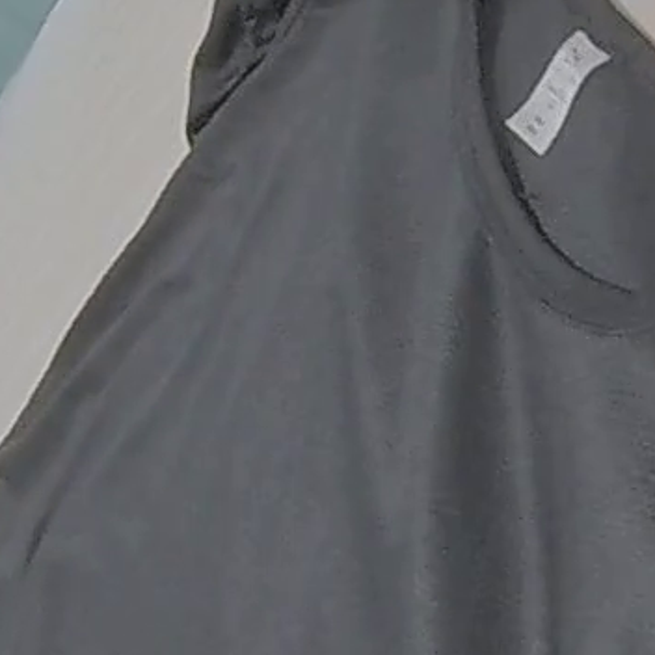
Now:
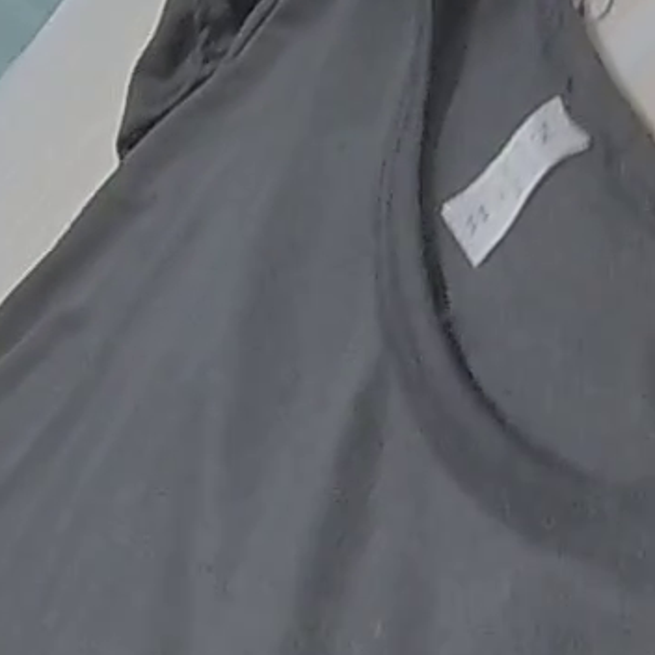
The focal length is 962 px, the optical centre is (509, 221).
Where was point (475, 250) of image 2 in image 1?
[539, 146]
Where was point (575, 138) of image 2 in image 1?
[599, 55]
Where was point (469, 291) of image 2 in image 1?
[540, 176]
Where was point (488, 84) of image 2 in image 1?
[524, 27]
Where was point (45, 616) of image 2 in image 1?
[221, 505]
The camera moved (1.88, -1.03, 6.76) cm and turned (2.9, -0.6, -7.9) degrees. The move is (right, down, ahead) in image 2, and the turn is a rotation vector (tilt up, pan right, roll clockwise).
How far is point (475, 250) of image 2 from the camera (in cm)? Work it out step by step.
Match in image 1: (539, 146)
Lens distortion: small
Without the rotation = (539, 146) rotated by (-2.9, 0.6, 7.9) degrees = (556, 200)
Disparity in x = 556 - 475 = 81 px
Pixels from centre = 556 - 509 = 47 px
Depth = (focal length * move right - pixels from centre * move ahead) / disparity = (962 * 1.88 - 47 * 6.76) / 81 = (1808.56 - 317.72) / 81 = 1490.84 / 81 = 18.4 cm
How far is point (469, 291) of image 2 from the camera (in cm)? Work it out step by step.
Match in image 1: (540, 176)
Lens distortion: small
Without the rotation = (540, 176) rotated by (-2.9, 0.6, 7.9) degrees = (553, 230)
Disparity in x = 553 - 469 = 84 px
Pixels from centre = 553 - 509 = 44 px
Depth = (focal length * move right - pixels from centre * move ahead) / disparity = (962 * 1.88 - 44 * 6.76) / 84 = (1808.56 - 297.44) / 84 = 1511.12 / 84 = 18.0 cm
